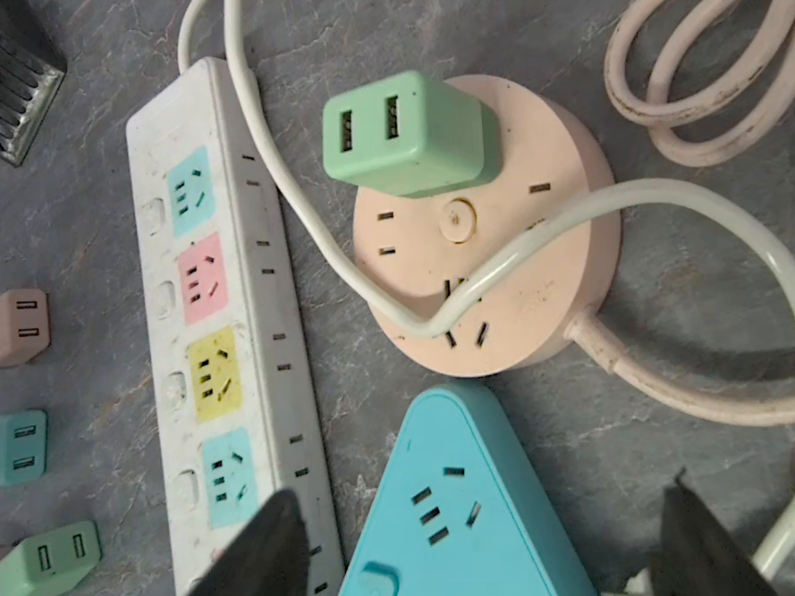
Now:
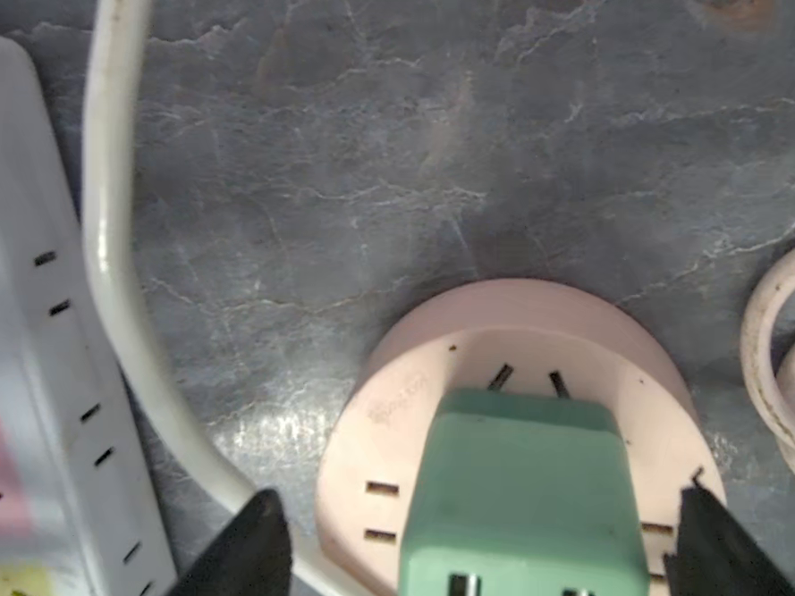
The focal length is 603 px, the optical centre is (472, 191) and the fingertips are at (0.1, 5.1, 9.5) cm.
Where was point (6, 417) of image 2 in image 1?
[222, 232]
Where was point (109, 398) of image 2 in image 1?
[275, 239]
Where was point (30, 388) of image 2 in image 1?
[233, 214]
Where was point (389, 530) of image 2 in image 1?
[390, 242]
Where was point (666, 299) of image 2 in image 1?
[567, 80]
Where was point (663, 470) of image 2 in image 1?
[534, 144]
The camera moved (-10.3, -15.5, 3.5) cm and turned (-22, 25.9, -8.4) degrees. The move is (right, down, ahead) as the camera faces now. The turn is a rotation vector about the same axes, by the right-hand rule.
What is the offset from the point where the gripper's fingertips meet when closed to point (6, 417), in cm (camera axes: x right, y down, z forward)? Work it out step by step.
Same point in image 1: (222, 232)
Lens distortion: small
With the camera's turn undone = (222, 232) rotated by (22, -25.9, 8.4) degrees = (-237, -129)
Shift in y = -129 - 417 = -546 px
Pixels from centre = -129 - 191 = -320 px
Depth = (focal length × move down - pixels from centre × move ahead) / shift = (603 × (-15.5) - (-320) × 3.5) / (-546) = (-9346.5 - (-1120)) / (-546) = -8226.5 / (-546) = 15.1 cm
Right of the camera ≈ -11.7 cm
Down from the camera ≈ 5.3 cm
Offset = (right, down, depth) - fingertips = (-11.7, 5.3, 15.1) - (0.1, 5.1, 9.5) = (-11.8, 0.2, 5.6) cm
Is that point where the fingertips would close? no
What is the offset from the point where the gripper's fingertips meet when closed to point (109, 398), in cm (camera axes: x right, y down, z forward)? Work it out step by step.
Same point in image 1: (275, 239)
Lens distortion: small
With the camera's turn undone = (275, 239) rotated by (22, -25.9, 8.4) degrees = (-129, -96)
Shift in y = -96 - 398 = -494 px
Pixels from centre = -96 - 191 = -287 px
Depth = (focal length × move down - pixels from centre × move ahead) / shift = (603 × (-15.5) - (-287) × 3.5) / (-494) = (-9346.5 - (-1004.5)) / (-494) = -8342 / (-494) = 16.9 cm
Right of the camera ≈ -10.2 cm
Down from the camera ≈ 5.4 cm
Offset = (right, down, depth) - fingertips = (-10.2, 5.4, 16.9) - (0.1, 5.1, 9.5) = (-10.3, 0.3, 7.4) cm
Is that point where the fingertips would close? no
